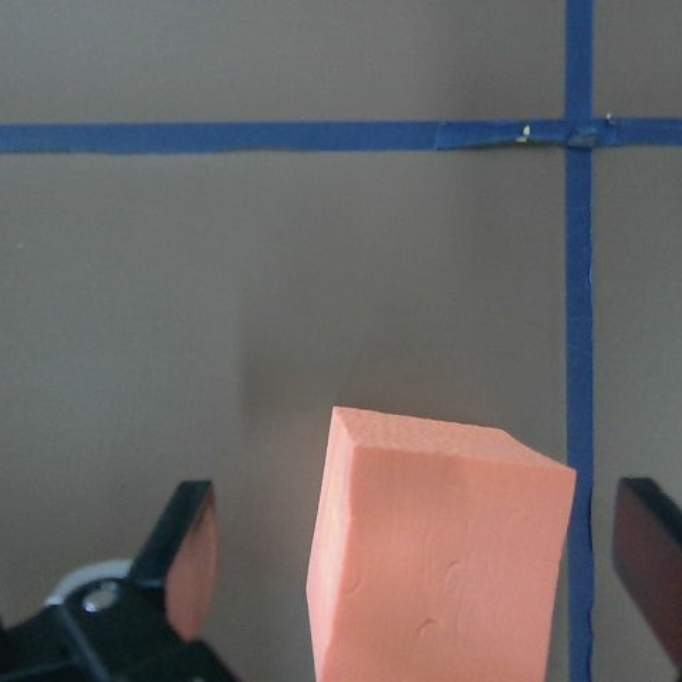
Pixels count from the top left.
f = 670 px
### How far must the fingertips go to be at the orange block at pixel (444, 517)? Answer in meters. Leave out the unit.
0.011

